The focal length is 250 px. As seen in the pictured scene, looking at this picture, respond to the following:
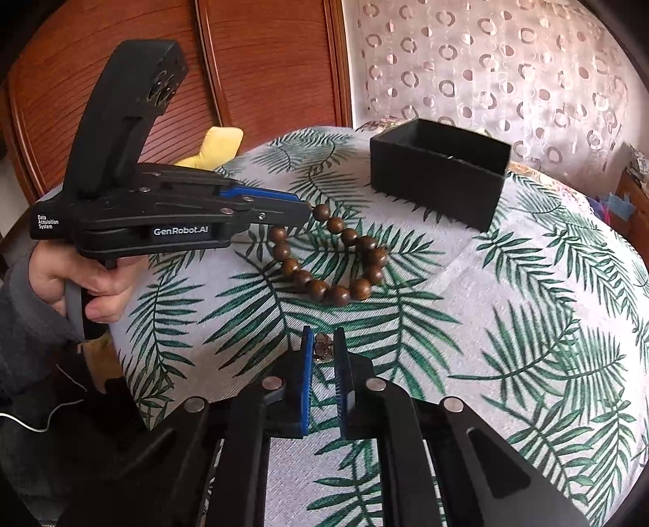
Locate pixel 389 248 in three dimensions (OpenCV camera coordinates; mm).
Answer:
(51, -19, 186)

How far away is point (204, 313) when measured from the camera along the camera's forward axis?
16.4 centimetres

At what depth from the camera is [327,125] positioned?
3.899ft

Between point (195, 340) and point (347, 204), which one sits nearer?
point (195, 340)

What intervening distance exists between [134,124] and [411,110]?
7.394 feet

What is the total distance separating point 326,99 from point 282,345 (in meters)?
1.346

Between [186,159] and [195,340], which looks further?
[186,159]

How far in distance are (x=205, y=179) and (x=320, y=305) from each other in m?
0.118

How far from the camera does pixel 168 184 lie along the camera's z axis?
137 mm

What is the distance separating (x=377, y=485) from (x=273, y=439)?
0.056 meters

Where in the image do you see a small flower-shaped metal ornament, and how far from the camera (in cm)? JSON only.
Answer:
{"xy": [323, 351], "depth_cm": 13.4}

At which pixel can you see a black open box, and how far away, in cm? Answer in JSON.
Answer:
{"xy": [438, 178], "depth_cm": 18.7}

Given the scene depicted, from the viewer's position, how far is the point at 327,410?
0.371 ft

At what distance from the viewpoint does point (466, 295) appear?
0.148m

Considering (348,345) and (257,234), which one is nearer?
(348,345)

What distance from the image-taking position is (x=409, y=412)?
63 mm

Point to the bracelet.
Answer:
[333, 292]

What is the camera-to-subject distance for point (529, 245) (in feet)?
0.557

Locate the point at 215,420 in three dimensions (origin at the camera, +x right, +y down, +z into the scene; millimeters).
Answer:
(-35, 47, 65)

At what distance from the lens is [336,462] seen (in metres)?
0.094

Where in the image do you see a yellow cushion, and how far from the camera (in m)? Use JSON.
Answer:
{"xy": [219, 142], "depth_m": 0.546}
